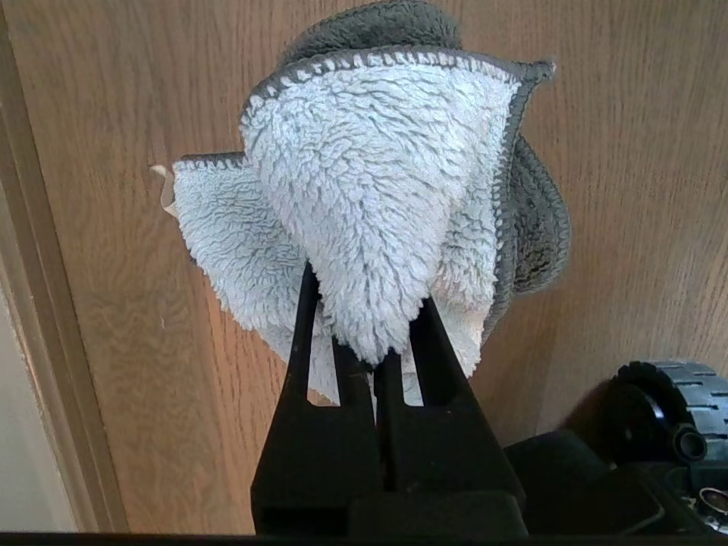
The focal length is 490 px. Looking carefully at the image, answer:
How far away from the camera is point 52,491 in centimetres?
49.3

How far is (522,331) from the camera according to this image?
20.99 inches

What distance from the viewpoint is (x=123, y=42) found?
388 mm

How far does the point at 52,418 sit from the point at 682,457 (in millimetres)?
571

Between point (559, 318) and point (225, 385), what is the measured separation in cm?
36.9

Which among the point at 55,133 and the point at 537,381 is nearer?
the point at 55,133

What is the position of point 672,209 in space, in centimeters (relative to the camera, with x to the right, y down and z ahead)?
(28.9, -6.0, 49.0)

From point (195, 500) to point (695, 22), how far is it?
725 millimetres

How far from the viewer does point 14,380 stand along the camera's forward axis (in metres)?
0.42

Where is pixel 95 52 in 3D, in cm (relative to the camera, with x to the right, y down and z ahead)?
(-22.2, -18.3, 38.9)

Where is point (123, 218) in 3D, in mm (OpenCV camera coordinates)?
(-232, -52, 454)

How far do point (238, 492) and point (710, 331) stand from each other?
57.4 cm

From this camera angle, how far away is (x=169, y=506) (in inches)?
24.49

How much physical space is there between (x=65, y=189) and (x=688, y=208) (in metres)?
0.59

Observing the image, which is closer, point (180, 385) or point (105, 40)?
point (105, 40)

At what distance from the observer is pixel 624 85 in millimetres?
440

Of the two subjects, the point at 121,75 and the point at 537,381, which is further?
the point at 537,381

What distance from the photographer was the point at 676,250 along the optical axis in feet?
1.67

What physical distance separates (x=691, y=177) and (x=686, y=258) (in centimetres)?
8.4

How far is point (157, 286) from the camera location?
48.8 centimetres

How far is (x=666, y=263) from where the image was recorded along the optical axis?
1.684 ft
